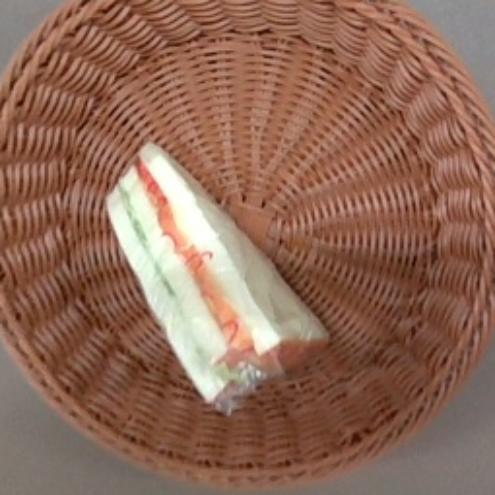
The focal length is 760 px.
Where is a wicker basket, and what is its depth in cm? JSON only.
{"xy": [82, 74], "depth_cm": 40.2}
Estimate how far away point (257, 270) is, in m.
0.38
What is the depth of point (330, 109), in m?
0.42
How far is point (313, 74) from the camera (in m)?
0.42
